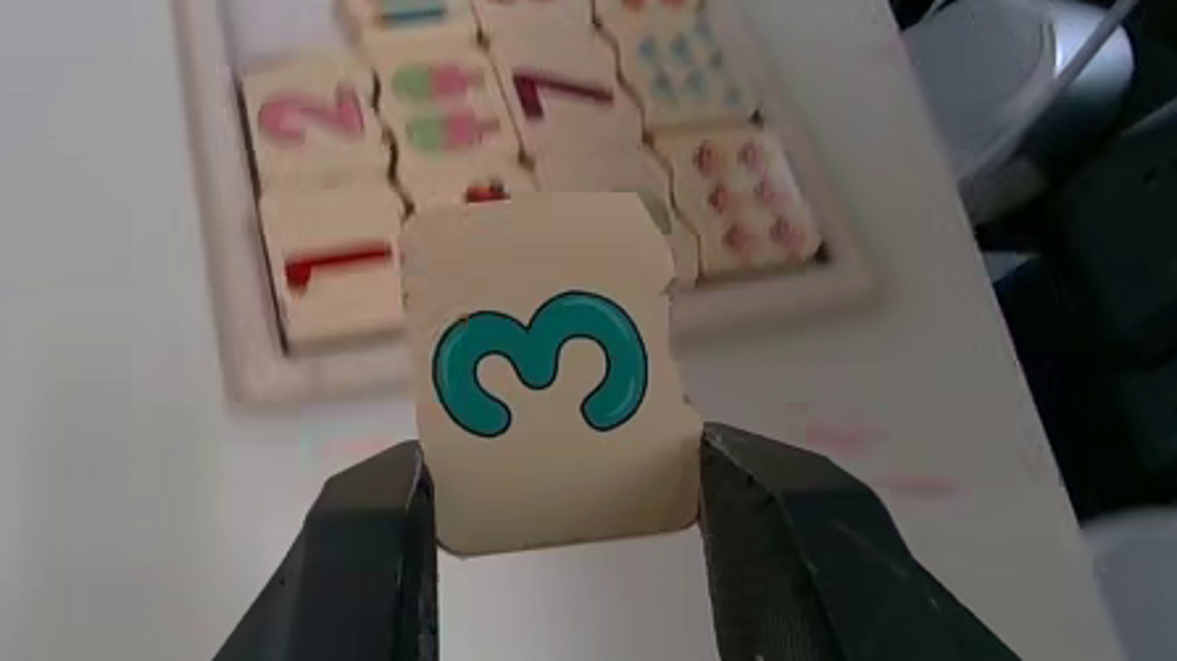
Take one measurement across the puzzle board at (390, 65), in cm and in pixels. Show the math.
Actual size ≈ 13.2 cm
Opposite edges: (184, 96), (739, 15)
Apparent size = √((739 - 184)² + (96 - 15)²) = 561 px
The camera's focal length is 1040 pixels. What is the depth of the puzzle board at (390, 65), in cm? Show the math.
Distance from the camera = focal length · actual size / apparent size = 1040 · 13.2 / 561 = 24.5 cm
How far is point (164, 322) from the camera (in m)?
0.195
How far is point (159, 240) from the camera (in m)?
0.204
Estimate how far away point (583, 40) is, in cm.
23.8
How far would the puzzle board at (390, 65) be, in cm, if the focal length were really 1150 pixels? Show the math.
Distance from the camera = focal length · actual size / apparent size = 1150 · 13.2 / 561 = 27.1 cm
